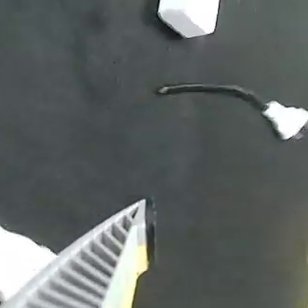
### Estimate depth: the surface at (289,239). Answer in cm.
about 38.3 centimeters

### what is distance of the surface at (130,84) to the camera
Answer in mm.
about 226 millimeters

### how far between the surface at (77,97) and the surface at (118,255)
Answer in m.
about 0.107 meters

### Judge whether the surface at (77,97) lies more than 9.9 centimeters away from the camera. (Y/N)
Y

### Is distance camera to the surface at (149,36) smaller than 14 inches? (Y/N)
Y

